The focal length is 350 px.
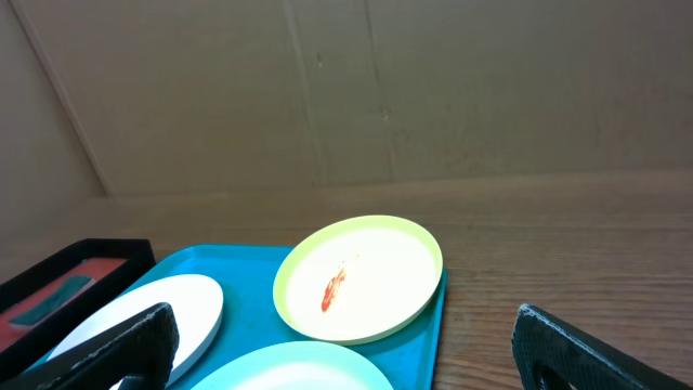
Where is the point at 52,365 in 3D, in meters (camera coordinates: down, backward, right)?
(0.030, -0.061, -0.051)

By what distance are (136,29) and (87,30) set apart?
14.9 cm

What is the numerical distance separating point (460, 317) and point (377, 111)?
39.4 cm

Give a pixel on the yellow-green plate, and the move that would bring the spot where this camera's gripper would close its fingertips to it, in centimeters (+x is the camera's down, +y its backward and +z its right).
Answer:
(363, 275), offset (5.8, -30.3, 2.3)

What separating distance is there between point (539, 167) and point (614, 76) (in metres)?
0.157

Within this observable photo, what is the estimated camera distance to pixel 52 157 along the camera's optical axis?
0.929m

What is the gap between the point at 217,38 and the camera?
666 mm

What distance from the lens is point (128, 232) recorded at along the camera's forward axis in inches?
27.74

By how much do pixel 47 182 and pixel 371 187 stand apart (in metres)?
0.876

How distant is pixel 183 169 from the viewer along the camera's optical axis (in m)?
0.842

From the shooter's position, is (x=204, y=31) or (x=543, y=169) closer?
(x=543, y=169)

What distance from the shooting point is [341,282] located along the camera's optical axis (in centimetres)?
39.7

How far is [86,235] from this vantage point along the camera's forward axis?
0.743 m

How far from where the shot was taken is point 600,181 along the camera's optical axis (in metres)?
0.498

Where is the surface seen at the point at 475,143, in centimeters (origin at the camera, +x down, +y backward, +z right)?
(-8.3, -58.4, 22.1)

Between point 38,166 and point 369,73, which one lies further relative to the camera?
point 38,166

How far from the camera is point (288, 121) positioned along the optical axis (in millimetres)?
688

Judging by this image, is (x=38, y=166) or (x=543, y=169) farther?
(x=38, y=166)

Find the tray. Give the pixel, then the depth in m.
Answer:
[234,265], 0.496 m
